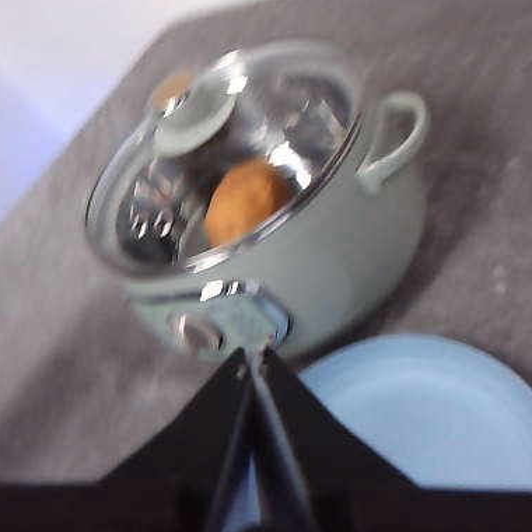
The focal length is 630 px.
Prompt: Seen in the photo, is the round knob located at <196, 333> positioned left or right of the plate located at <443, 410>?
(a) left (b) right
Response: (a) left

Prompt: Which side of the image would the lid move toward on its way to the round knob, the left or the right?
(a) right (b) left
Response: (b) left

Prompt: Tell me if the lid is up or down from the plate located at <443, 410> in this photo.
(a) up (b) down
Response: (a) up

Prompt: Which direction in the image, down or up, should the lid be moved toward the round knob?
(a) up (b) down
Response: (b) down

